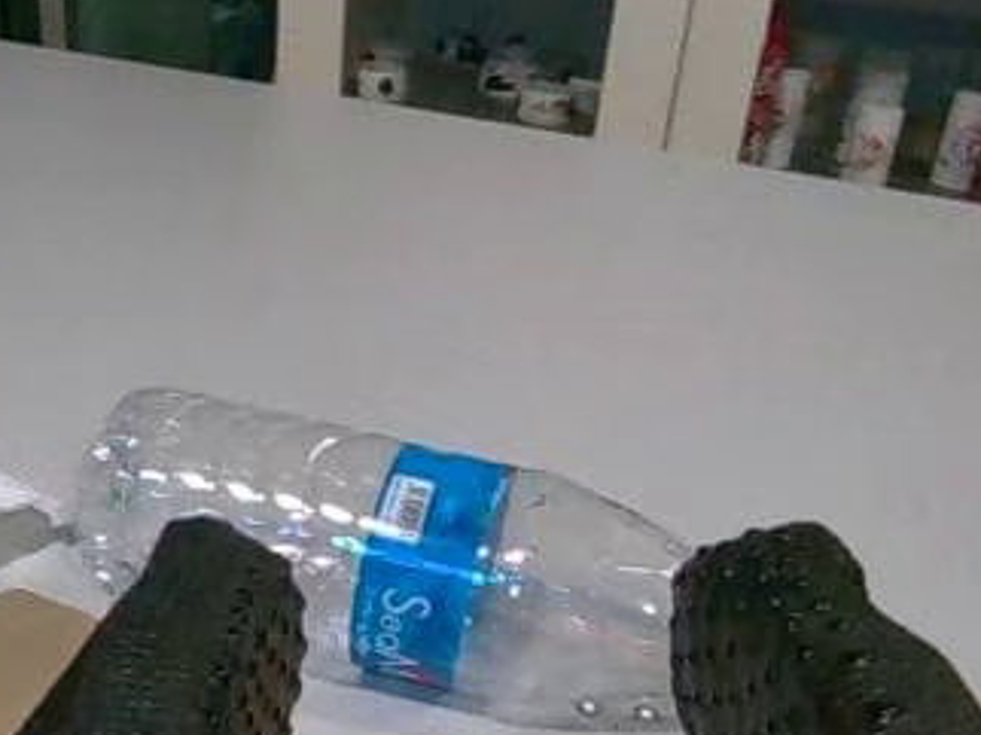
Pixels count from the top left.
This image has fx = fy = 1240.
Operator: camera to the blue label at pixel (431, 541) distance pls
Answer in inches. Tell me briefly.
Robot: Measured from the camera, the blue label at pixel (431, 541) is 9.7 in away.
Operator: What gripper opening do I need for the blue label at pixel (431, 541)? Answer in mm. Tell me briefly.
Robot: The width of the blue label at pixel (431, 541) is 25 mm.
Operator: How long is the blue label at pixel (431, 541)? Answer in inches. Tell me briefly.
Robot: The overall length of the blue label at pixel (431, 541) works out to 1.9 in.
